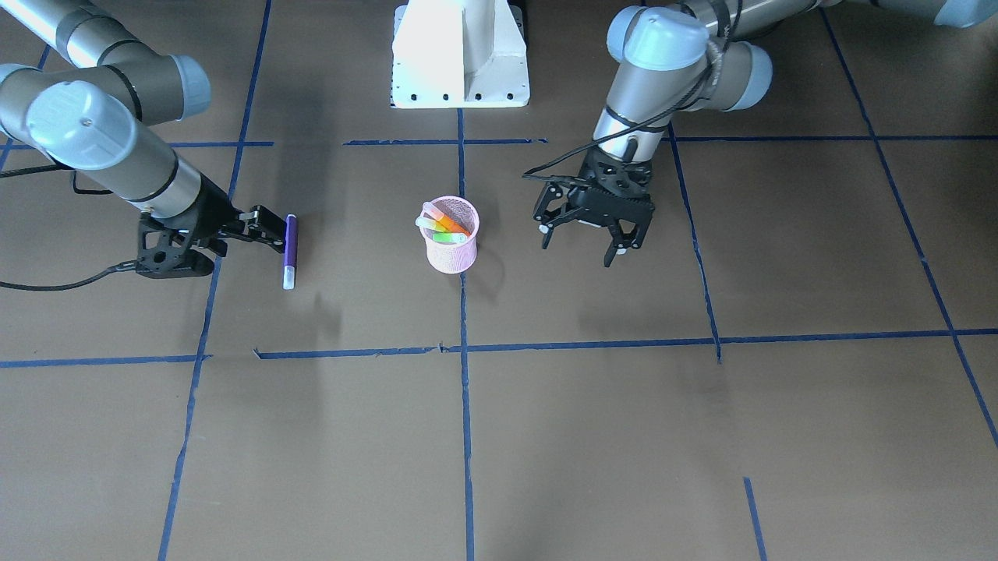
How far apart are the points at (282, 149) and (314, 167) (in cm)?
7.2
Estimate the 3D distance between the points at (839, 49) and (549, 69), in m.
0.625
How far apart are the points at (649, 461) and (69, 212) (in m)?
1.016
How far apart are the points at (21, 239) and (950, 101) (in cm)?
173.2
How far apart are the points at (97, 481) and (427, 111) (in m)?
0.784
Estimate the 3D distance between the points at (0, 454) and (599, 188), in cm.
89.1
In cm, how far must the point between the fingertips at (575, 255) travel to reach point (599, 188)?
13.6
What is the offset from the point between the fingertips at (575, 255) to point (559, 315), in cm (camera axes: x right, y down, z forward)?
-1.1, 9.2, 10.4
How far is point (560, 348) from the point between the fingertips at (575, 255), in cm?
16.2
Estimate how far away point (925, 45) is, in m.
1.160
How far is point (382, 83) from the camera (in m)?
1.043
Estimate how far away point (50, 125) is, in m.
0.481
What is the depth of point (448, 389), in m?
0.809
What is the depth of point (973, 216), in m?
0.975
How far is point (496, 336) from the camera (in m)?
0.843
